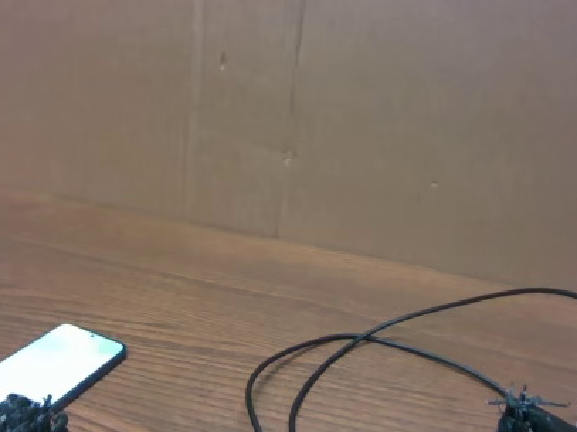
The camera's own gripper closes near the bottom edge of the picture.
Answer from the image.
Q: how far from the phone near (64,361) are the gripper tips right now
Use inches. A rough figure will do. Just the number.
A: 13
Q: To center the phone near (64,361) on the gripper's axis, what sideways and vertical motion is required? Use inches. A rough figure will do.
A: left 7 / down 6
